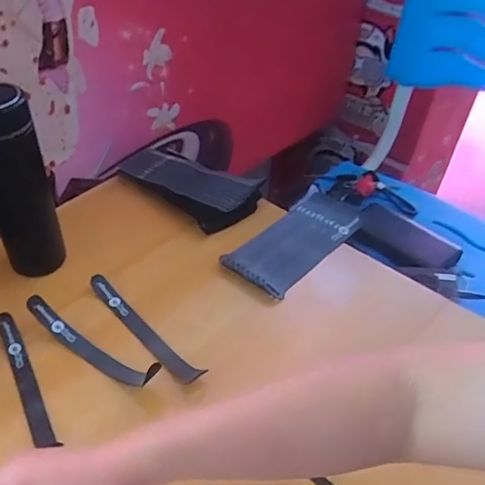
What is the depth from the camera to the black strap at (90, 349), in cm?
53.0
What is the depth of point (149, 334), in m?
0.562
